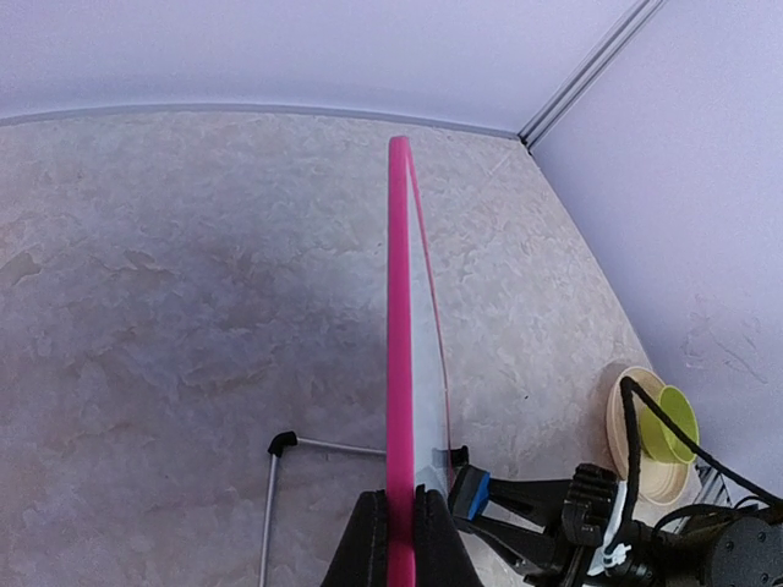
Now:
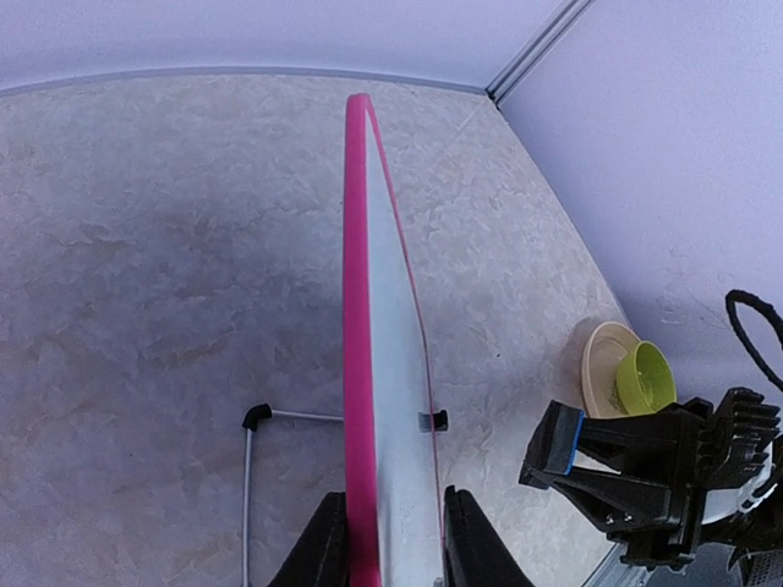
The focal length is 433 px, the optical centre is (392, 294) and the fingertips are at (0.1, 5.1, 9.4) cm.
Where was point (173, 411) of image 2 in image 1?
[210, 437]
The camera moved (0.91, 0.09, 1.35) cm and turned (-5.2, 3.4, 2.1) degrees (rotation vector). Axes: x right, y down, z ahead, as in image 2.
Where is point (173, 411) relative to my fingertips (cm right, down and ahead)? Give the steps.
Match in image 1: (210, 437)
Lens distortion: too large to triangulate
Depth ≈ 27.6 cm
Right of the camera ≈ -15.8 cm
Down from the camera ≈ 8.4 cm
From the fingertips = (right, down, depth) − fingertips = (-15.8, 8.4, 27.6) − (0.1, 5.1, 9.4) = (-15.9, 3.3, 18.2) cm
If I closed now, would that point be between the fingertips? no
